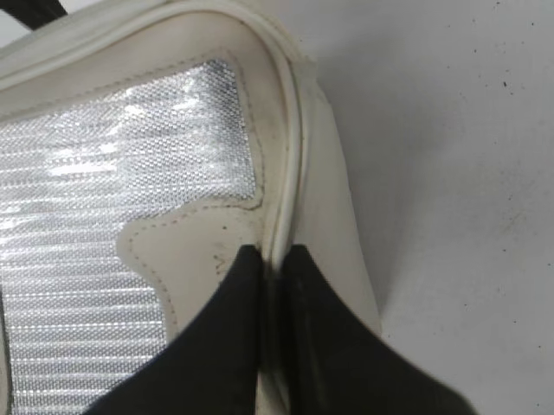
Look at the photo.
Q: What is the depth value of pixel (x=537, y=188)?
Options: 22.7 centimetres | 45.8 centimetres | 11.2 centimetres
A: 22.7 centimetres
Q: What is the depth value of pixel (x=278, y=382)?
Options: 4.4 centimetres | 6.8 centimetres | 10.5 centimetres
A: 10.5 centimetres
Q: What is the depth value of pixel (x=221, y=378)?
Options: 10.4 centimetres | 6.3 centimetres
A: 6.3 centimetres
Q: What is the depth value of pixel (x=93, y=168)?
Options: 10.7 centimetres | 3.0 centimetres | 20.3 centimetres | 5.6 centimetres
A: 20.3 centimetres
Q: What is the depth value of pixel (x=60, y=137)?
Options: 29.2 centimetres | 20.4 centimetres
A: 20.4 centimetres
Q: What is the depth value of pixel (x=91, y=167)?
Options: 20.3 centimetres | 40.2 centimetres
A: 20.3 centimetres
